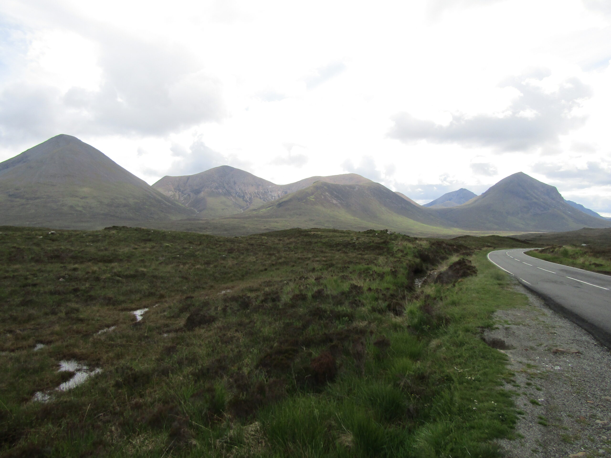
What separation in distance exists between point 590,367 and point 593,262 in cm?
2829

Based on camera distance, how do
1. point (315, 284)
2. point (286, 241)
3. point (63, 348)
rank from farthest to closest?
1. point (286, 241)
2. point (315, 284)
3. point (63, 348)

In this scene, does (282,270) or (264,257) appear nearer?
(282,270)

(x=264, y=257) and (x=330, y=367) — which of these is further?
(x=264, y=257)

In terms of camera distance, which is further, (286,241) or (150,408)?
(286,241)

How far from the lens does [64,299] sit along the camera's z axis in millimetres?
16344

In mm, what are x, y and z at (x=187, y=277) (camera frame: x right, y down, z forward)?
(-10051, 4112, 23297)

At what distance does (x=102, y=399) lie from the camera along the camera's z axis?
6.62 m

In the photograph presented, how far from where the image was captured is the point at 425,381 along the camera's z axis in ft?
17.6

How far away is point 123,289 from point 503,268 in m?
29.5

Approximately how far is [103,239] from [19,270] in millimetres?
13004

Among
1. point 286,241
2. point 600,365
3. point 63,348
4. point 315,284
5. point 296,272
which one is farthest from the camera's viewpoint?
point 286,241

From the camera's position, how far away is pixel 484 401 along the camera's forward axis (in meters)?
4.42

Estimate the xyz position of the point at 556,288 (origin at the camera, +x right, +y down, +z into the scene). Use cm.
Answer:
(1265, 301, 1373)

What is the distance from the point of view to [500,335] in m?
7.34

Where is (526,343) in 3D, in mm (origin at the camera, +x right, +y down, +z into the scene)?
(5514, 2866, 6809)

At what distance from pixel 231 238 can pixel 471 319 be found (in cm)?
3835

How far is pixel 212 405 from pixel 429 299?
8.67m

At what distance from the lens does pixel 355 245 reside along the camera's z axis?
34688 millimetres

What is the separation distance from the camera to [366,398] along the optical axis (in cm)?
494

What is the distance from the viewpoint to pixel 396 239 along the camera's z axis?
3706 centimetres

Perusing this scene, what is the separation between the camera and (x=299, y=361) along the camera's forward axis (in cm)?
712

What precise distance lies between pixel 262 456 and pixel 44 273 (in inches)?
973
